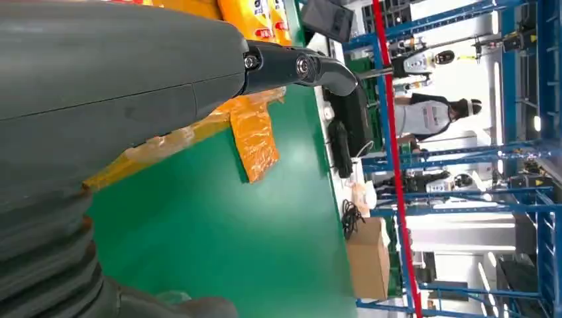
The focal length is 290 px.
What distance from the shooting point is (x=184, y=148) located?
0.330 metres

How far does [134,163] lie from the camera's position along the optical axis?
0.269m

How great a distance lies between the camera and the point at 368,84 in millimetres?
2160

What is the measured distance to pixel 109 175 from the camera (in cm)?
24.4

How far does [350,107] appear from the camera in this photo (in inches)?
35.15

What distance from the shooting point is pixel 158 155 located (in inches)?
11.60

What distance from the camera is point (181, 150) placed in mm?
327

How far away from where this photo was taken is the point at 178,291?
302 millimetres
